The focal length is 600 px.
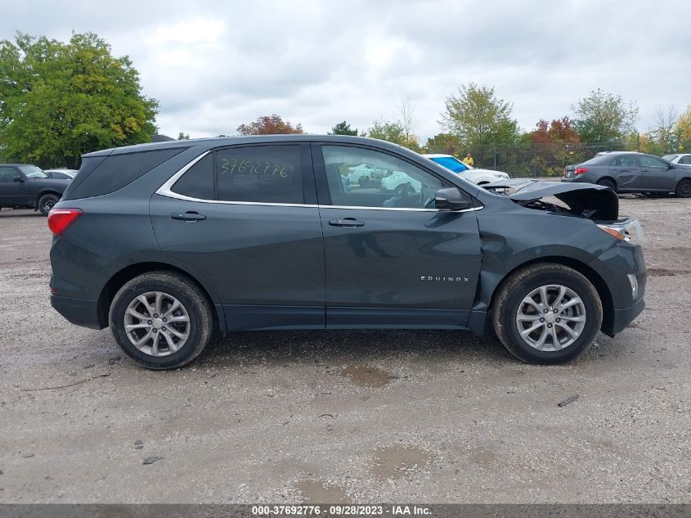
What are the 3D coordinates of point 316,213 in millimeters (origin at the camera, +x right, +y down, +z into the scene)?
(-222, -345, 4512)

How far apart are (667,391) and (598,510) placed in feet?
5.53

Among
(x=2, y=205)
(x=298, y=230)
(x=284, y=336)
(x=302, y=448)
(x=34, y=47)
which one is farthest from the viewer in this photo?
(x=34, y=47)

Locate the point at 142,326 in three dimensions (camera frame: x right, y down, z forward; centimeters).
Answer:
(-155, 52, 458)

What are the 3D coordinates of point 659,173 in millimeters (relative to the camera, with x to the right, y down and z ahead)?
(10076, -2755, 19219)

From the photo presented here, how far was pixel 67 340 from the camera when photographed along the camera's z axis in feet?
18.0

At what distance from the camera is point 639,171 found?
1898 cm

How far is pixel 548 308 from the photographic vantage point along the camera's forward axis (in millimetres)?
4535

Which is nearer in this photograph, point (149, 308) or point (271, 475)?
point (271, 475)

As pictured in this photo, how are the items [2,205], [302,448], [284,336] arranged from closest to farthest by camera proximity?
[302,448] < [284,336] < [2,205]

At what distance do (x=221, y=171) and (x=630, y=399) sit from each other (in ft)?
11.0

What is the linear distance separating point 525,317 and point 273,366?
1.99 meters

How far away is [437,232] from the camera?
447cm

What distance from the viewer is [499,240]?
4488 millimetres

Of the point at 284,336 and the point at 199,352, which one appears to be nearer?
the point at 199,352

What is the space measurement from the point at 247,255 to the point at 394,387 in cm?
146

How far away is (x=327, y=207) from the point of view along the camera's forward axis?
4531 mm

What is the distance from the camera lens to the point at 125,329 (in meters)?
4.59

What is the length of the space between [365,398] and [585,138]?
44.2m

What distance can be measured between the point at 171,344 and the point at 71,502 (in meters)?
1.73

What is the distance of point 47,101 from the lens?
136ft

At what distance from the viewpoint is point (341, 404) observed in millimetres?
4020

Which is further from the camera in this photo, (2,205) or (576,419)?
(2,205)
